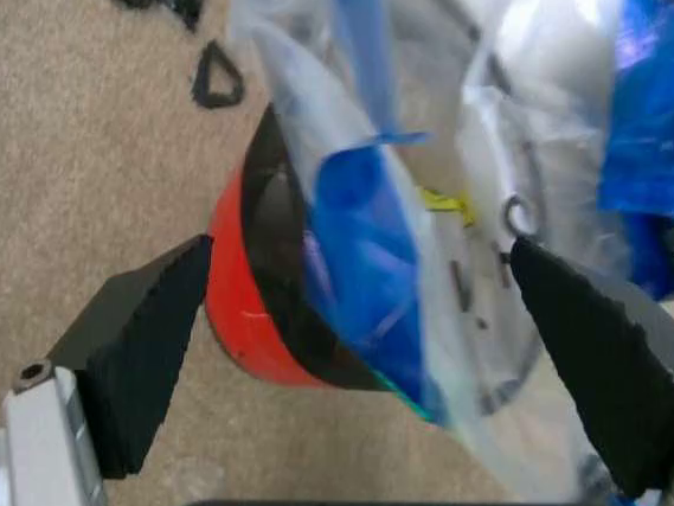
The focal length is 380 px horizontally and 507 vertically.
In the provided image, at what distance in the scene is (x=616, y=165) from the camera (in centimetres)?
27.5

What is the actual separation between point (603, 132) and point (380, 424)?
0.35 metres

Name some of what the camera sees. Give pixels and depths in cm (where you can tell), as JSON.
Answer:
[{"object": "bag", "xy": [365, 235]}, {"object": "bin", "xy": [263, 306], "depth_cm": 27.3}]

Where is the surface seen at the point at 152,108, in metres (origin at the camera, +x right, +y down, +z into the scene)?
(-0.197, -0.116, 0.403)

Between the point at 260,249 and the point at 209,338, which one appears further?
the point at 209,338

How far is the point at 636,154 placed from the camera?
0.27 m

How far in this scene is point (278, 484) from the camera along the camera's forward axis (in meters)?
0.42

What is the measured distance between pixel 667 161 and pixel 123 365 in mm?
328

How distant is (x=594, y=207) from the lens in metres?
0.28

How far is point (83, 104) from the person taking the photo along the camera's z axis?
365mm

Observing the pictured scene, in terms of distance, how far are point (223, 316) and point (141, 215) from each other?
11.9cm

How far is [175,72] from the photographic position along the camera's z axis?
42.4 cm

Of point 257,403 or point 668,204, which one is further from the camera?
point 257,403

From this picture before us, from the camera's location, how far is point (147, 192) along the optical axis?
0.39m

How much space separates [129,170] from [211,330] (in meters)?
0.15

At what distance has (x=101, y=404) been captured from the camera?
0.240ft

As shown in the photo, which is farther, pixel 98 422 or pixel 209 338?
pixel 209 338

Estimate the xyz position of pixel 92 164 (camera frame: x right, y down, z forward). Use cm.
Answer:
(-23.6, -6.4, 36.2)
